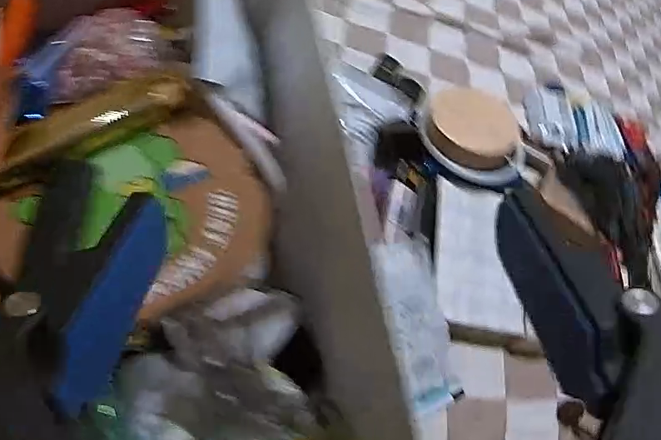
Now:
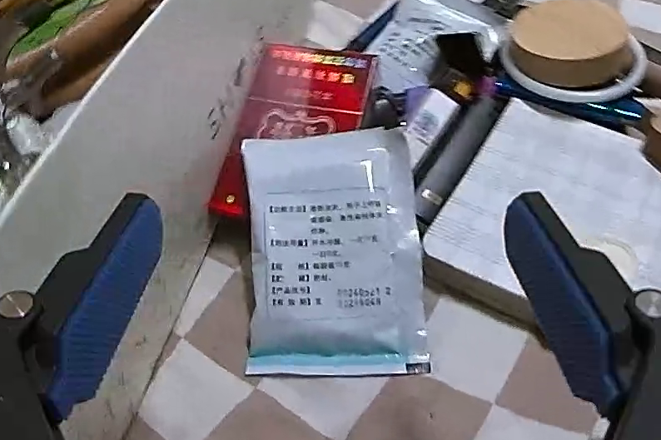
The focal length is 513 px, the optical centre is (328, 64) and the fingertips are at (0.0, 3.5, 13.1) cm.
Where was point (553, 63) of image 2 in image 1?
[473, 154]
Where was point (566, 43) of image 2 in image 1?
[479, 137]
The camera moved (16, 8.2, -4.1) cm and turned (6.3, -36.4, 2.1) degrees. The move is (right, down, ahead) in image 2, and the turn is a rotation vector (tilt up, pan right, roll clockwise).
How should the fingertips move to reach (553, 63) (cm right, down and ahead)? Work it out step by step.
Match in image 1: (473, 154)
Lens distortion: significant, but it mostly cancels in the depth
Without the rotation = (473, 154) rotated by (-6.3, 36.4, -2.1) degrees = (1016, 270)
Parallax in x = 1016 - 553 = 463 px
Pixels from centre = 1016 - 328 = 688 px
Depth = (focal length · move right - pixels from centre · move ahead) / parallax = (513 · 16 - 688 · (-4.1)) / 463 = (8208 - (-2820.8)) / 463 = 11028.8 / 463 = 23.8 cm
Right of the camera ≈ 11.2 cm
Down from the camera ≈ 0.0 cm
From the fingertips = (right, down, depth) - fingertips = (11.2, 0.0, 23.8) - (0.0, 3.5, 13.1) = (11.2, -3.5, 10.7) cm
Is that point where the fingertips would close? no
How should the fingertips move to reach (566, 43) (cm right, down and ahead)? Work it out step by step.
Match in image 1: (479, 137)
Lens distortion: significant, but it mostly cancels in the depth
Without the rotation = (479, 137) rotated by (-6.3, 36.4, -2.1) degrees = (1027, 243)
Parallax in x = 1027 - 566 = 461 px
Pixels from centre = 1027 - 328 = 699 px
Depth = (focal length · move right - pixels from centre · move ahead) / parallax = (513 · 16 - 699 · (-4.1)) / 461 = (8208 - (-2865.9)) / 461 = 11073.9 / 461 = 24.0 cm
Right of the camera ≈ 12.0 cm
Down from the camera ≈ -1.1 cm
From the fingertips = (right, down, depth) - fingertips = (12.0, -1.1, 24.0) - (0.0, 3.5, 13.1) = (12.0, -4.6, 10.9) cm
Is that point where the fingertips would close? no
